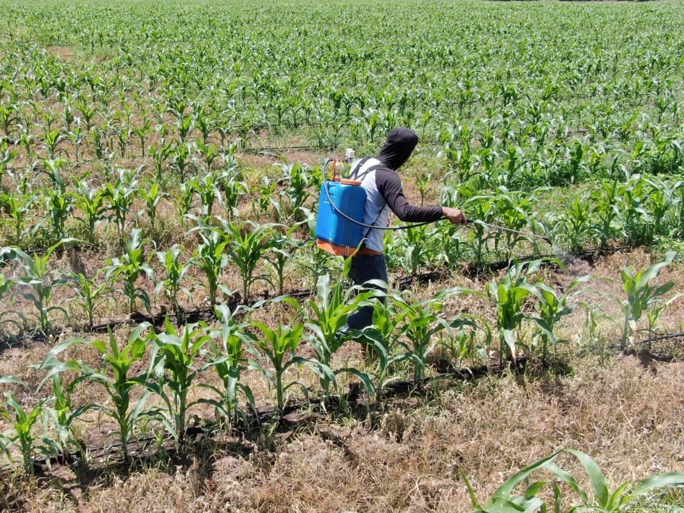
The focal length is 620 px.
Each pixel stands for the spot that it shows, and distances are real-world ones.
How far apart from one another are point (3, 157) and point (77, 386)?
4.32 meters

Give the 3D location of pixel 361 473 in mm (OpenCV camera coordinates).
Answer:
(103, 1113, 3212)

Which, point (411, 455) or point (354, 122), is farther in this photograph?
point (354, 122)

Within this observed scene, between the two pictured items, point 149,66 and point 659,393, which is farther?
point 149,66

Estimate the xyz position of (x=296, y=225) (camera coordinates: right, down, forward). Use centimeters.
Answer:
(-37, -25, 505)

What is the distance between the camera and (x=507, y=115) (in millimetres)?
9381

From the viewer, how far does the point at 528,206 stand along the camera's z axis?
5539mm

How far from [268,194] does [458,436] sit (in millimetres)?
3424

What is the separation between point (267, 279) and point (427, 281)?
54.6 inches

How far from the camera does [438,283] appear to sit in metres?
5.30

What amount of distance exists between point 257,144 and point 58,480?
6.86m

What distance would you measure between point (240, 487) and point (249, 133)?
7.43 metres

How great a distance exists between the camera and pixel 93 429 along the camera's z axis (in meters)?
3.59

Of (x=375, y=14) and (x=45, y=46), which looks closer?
(x=45, y=46)

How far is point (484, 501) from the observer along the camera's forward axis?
2.98 m

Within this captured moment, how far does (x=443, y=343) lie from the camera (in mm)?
3969

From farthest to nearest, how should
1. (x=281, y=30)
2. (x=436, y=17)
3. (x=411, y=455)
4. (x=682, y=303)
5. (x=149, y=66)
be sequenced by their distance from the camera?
(x=436, y=17) → (x=281, y=30) → (x=149, y=66) → (x=682, y=303) → (x=411, y=455)

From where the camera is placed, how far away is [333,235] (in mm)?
4088

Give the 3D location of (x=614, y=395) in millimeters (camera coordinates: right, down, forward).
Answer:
(1646, 836, 3719)

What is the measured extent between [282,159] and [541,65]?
8.65m

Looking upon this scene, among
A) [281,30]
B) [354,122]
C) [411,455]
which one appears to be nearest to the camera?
[411,455]

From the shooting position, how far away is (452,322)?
3837mm

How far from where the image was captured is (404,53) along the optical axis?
16592 millimetres
